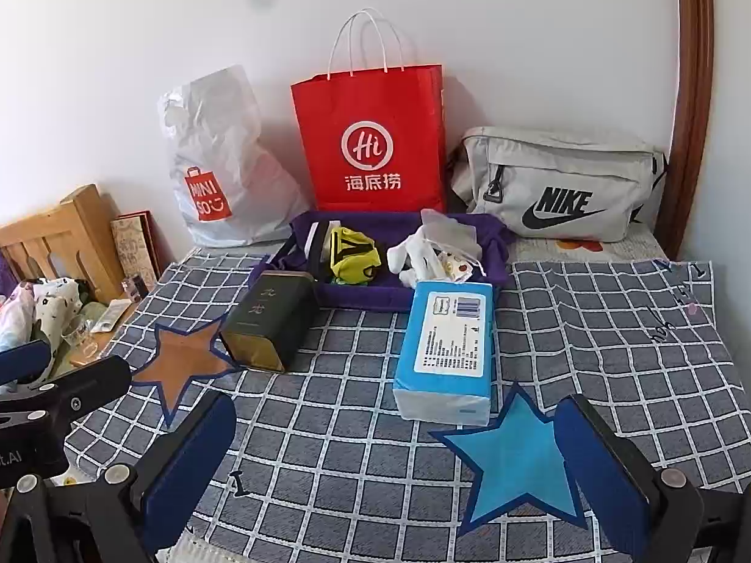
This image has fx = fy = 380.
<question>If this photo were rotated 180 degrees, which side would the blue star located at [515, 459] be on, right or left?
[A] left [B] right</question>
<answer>[A] left</answer>
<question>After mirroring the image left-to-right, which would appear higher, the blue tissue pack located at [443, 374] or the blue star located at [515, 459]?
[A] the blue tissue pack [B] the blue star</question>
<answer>[A] the blue tissue pack</answer>
